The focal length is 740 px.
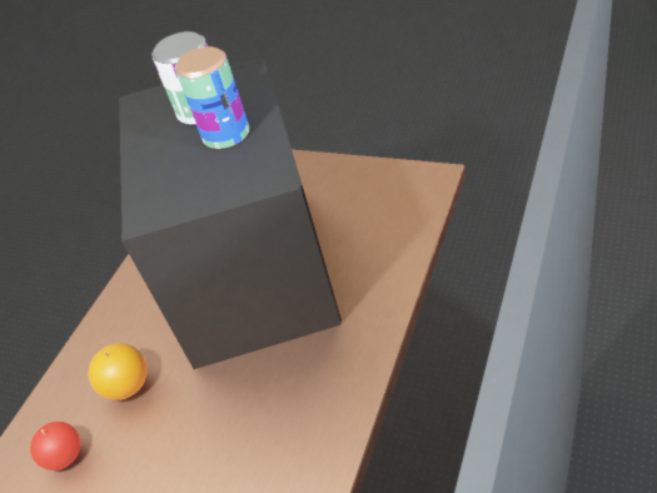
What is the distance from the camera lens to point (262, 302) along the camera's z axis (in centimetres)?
103.8

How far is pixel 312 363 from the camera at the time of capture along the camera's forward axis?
1.07m

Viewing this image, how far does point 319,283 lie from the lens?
1037mm

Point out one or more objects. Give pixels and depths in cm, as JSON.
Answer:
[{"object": "can", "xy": [213, 96], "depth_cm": 93.6}]

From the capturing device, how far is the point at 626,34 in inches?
102.78

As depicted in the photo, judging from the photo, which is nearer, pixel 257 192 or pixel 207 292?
pixel 257 192

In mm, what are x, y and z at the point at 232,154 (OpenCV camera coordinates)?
(-128, -122, 987)

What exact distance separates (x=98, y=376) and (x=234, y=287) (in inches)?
9.22

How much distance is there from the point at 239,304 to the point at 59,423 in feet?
0.95

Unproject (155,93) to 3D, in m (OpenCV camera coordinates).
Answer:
(-0.263, -0.233, 1.129)

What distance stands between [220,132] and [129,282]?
15.83 inches

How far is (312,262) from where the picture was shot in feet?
3.30

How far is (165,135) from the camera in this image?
1.05m

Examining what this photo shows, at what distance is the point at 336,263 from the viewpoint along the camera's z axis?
3.926 feet

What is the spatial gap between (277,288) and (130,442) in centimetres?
29.3

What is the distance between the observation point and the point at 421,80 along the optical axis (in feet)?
8.70
